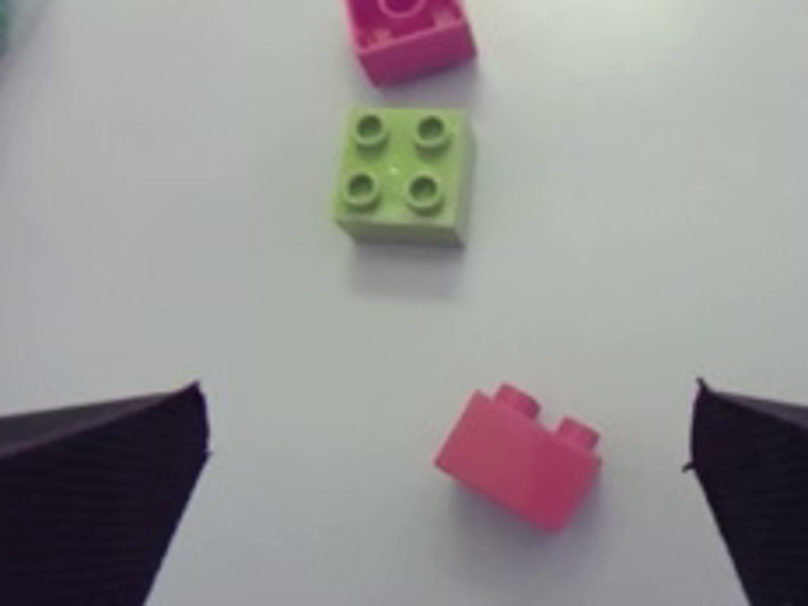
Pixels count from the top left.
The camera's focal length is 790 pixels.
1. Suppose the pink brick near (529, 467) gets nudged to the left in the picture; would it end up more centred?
yes
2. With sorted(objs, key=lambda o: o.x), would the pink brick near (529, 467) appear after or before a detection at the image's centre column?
after
